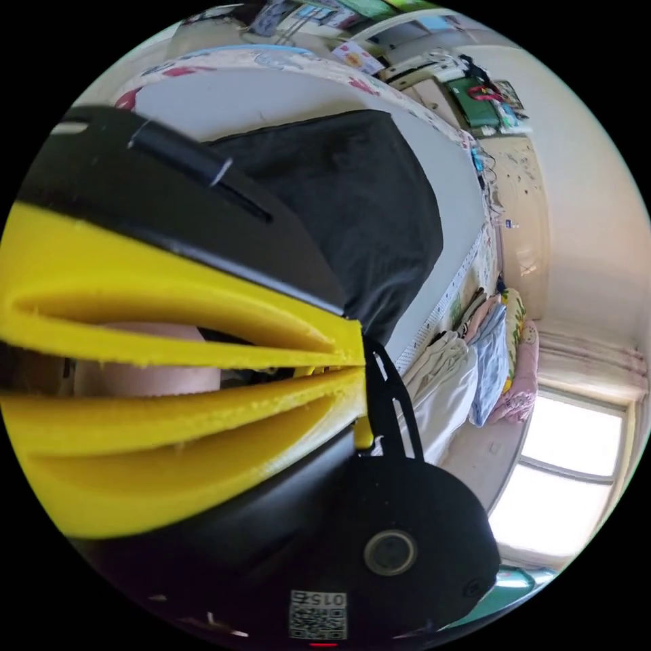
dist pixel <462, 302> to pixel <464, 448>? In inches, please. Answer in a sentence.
That's roughly 57.7 in.
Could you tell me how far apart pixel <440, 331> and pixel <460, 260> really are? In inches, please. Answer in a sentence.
It comes to 11.6 in.
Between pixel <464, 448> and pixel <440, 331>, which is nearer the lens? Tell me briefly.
Should be pixel <440, 331>.
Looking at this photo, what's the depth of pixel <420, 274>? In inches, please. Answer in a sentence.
Its depth is about 13.2 in.
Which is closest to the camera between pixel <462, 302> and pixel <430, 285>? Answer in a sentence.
It's pixel <430, 285>.
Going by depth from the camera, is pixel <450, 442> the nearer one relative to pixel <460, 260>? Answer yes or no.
No.
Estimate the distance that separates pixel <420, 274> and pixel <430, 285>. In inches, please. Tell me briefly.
Straight line: 4.2 in.
